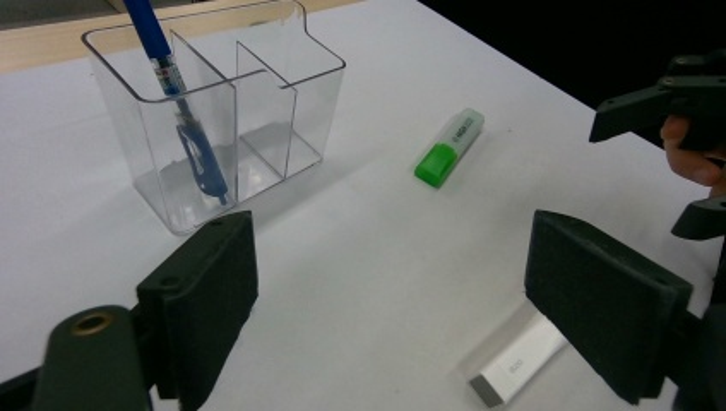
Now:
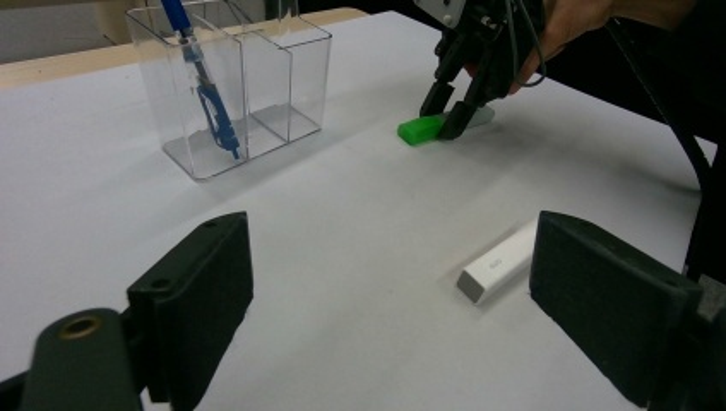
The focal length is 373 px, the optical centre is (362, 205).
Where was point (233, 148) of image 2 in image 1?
[220, 194]
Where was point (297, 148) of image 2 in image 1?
[294, 186]
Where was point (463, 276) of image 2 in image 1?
[479, 379]
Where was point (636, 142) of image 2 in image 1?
[657, 184]
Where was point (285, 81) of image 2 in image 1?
[286, 120]
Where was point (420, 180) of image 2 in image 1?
[432, 233]
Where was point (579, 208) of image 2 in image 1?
hidden
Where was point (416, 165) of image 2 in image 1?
[428, 211]
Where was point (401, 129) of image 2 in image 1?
[413, 164]
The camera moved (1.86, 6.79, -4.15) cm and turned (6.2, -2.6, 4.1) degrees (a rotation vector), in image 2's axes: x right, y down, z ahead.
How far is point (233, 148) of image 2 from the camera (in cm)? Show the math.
In image 1: (220, 194)
Lens distortion: small
Corrected for the turn = (220, 194) rotated by (-6.2, 2.6, -4.1) degrees = (240, 244)
Parallax in y = 244 - 148 = 96 px
Pixels from centre = 244 - 205 = 39 px
Depth = (focal length × move down - pixels from centre × move ahead) / parallax = (373 × 6.79 - 39 × (-4.15)) / 96 = (2532.67 - (-161.85)) / 96 = 2694.52 / 96 = 28.1 cm
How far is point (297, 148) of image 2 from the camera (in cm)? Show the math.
In image 1: (294, 186)
Lens distortion: small
Corrected for the turn = (294, 186) rotated by (-6.2, 2.6, -4.1) degrees = (312, 231)
Parallax in y = 231 - 148 = 83 px
Pixels from centre = 231 - 205 = 26 px
Depth = (focal length × move down - pixels from centre × move ahead) / parallax = (373 × 6.79 - 26 × (-4.15)) / 83 = (2532.67 - (-107.9)) / 83 = 2640.57 / 83 = 31.8 cm
